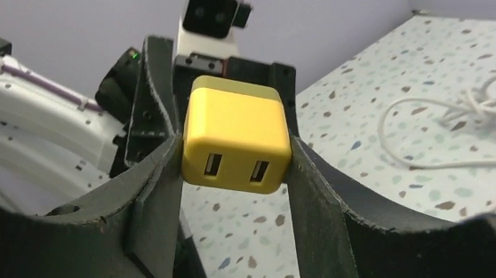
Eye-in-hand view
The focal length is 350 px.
| gripper opening for the yellow plug | 1.6 in |
| lens-to-yellow plug distance | 5.1 in |
